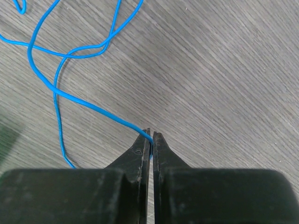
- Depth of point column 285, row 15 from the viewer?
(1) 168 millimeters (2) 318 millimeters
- (1) 168 millimeters
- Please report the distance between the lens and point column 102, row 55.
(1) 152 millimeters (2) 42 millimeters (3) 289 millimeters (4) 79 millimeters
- (1) 152 millimeters
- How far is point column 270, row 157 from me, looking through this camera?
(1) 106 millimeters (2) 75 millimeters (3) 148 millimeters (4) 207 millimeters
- (4) 207 millimeters
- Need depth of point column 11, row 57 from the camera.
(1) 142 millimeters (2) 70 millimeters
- (1) 142 millimeters
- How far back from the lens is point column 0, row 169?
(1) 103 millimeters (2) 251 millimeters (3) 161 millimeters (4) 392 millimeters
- (3) 161 millimeters
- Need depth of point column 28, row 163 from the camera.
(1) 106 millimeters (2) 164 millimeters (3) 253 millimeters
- (2) 164 millimeters
